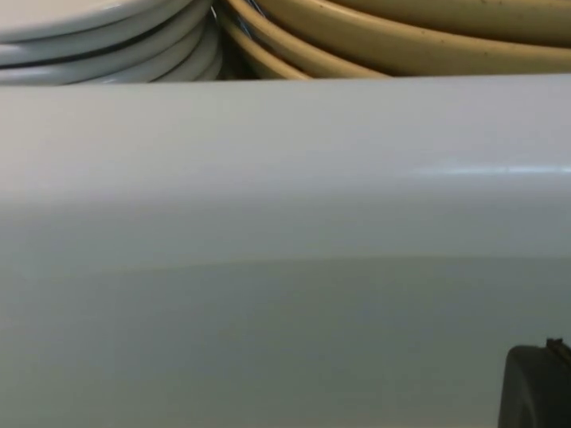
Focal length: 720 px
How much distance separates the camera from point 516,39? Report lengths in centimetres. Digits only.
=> 19.7
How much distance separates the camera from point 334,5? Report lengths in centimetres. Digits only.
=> 20.7
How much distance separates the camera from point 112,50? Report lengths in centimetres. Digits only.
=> 21.6
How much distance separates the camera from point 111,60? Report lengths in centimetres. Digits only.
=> 21.4
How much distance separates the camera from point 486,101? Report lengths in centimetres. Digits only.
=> 14.5
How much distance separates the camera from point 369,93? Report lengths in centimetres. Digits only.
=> 14.8
